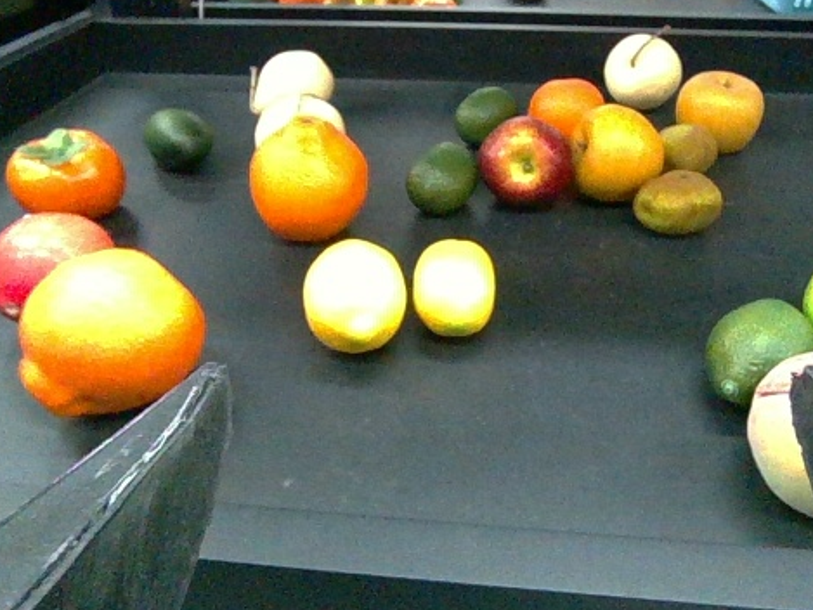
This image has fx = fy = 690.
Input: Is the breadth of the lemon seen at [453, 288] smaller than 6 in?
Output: Yes.
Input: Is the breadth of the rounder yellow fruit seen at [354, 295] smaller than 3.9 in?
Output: Yes.
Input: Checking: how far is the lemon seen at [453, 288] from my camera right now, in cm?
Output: About 47.2 cm.
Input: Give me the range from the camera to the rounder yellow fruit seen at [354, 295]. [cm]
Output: Depth: 44.7 cm.
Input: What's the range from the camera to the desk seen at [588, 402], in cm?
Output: Close to 43.4 cm.
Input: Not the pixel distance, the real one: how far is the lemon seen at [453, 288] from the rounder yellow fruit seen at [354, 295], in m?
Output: Roughly 0.069 m.
